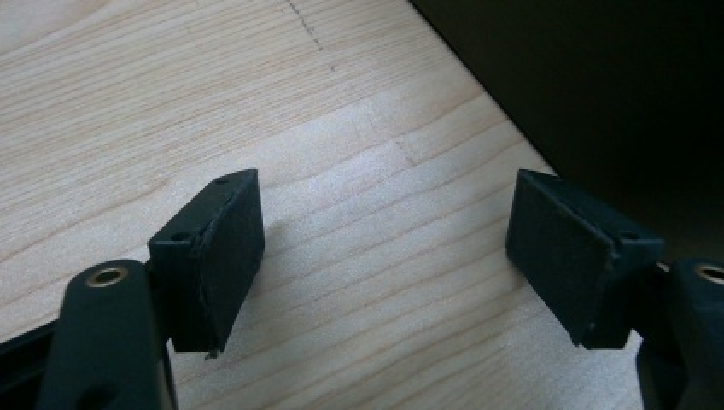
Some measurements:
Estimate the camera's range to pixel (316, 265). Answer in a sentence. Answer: Pixel (316, 265) has a depth from the camera of 10.2 centimeters.
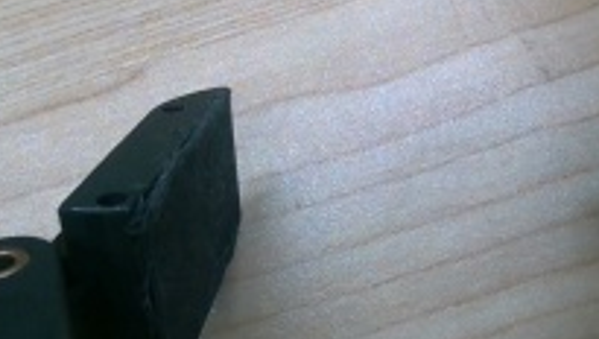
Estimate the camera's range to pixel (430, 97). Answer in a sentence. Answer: Pixel (430, 97) has a depth from the camera of 11.4 centimeters.
